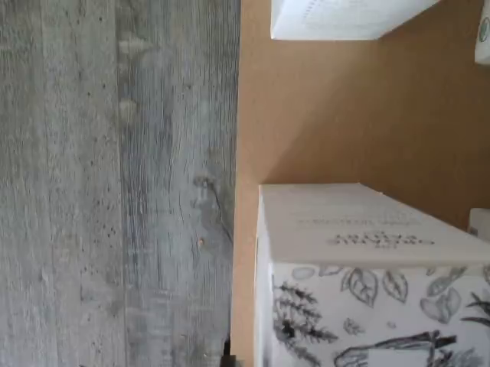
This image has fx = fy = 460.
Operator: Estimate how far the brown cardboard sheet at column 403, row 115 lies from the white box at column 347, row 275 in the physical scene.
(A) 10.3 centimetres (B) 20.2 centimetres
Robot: B
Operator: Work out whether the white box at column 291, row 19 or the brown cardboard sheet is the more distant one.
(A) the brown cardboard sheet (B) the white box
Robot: A
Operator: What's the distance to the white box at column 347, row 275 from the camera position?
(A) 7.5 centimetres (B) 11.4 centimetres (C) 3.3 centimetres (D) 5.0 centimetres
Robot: B
